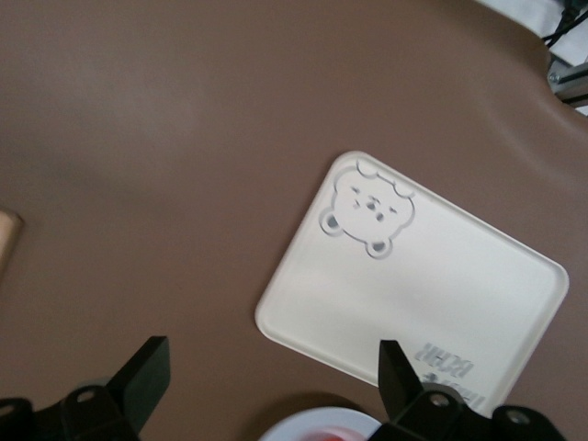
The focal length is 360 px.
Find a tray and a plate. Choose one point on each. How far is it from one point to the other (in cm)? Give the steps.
Tray: at (423, 286), depth ≈ 47.7 cm
Plate: at (322, 427), depth ≈ 46.9 cm
Difference in the image plane ≈ 23.0 cm
Depth difference = 47.7 − 46.9 = 0.8 cm
Distance = √(difference in the image plane² + depth difference²) = √(23.0² + 0.8²) = 23.0 cm
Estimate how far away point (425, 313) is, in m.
0.482
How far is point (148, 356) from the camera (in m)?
0.131
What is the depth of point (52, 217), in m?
0.426
